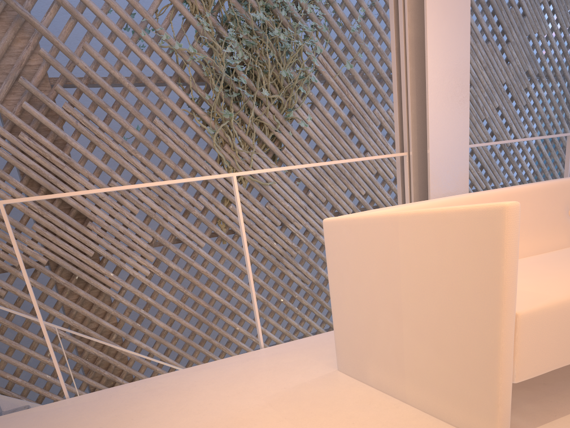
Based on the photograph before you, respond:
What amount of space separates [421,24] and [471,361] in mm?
1163

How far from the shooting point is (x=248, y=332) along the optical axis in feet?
9.50

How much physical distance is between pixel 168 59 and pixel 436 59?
5.39ft

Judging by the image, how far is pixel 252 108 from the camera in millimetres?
2936

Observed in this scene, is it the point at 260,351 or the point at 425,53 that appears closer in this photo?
the point at 260,351

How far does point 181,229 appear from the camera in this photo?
274 centimetres

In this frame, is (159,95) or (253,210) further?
(253,210)

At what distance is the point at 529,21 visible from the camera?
424cm

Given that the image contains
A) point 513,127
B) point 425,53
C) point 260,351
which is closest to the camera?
point 260,351

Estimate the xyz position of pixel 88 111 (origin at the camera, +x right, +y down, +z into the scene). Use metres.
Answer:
(-0.94, -0.45, 2.57)

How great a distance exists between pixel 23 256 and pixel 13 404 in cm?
73

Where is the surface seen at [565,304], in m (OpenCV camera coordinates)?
(0.41, 0.12, 0.68)

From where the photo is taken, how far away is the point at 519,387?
0.85 metres

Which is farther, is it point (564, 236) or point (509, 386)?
point (564, 236)

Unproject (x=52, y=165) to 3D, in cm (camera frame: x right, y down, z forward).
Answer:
(-110, -21, 246)

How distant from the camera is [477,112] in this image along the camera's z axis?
396 centimetres

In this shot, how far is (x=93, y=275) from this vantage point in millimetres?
2481

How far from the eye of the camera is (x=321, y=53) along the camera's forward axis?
10.7 ft

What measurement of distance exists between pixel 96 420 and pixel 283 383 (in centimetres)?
43

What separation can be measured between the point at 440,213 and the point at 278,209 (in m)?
2.34

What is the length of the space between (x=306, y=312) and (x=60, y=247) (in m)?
1.55

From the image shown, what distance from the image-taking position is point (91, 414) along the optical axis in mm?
1005

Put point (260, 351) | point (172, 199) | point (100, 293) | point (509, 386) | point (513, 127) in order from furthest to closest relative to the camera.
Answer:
point (513, 127), point (172, 199), point (100, 293), point (260, 351), point (509, 386)
